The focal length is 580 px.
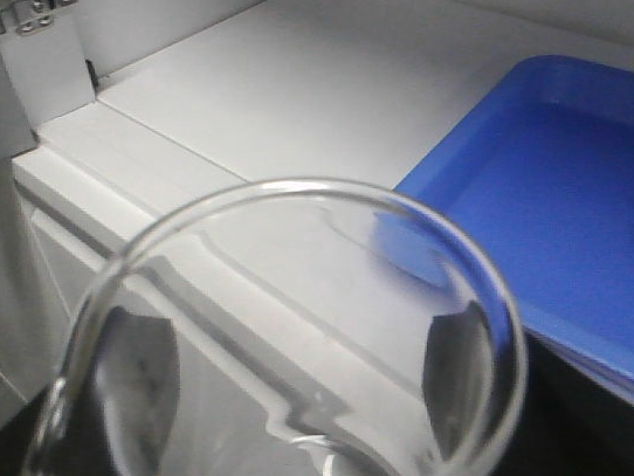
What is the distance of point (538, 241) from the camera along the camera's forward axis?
361mm

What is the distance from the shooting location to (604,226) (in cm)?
36.6

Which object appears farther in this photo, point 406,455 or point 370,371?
point 370,371

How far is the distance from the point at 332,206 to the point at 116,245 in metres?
0.278

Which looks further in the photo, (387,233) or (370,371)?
(387,233)

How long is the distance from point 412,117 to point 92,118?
0.246m

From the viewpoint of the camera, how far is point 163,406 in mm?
110

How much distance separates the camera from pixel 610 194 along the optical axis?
38.4 centimetres

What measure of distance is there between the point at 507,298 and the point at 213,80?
427 millimetres

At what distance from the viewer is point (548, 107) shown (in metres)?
0.446

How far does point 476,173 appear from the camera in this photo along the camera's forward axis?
396 mm

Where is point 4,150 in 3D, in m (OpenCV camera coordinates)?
(-0.217, -0.061, 0.395)

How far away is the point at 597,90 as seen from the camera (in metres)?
0.429

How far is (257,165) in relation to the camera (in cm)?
40.2

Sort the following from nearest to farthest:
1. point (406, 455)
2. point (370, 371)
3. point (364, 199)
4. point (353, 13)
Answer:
point (364, 199)
point (406, 455)
point (370, 371)
point (353, 13)

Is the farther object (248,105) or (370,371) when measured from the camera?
(248,105)

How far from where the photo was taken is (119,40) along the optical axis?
0.479 metres

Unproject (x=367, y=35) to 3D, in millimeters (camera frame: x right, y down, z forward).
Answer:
(48, -193, 541)

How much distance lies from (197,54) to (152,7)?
5.4cm

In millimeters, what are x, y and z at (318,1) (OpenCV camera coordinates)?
(2, -251, 599)

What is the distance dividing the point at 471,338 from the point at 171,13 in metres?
0.485

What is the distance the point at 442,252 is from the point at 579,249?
276mm

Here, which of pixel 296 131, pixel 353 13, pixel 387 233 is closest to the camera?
pixel 387 233
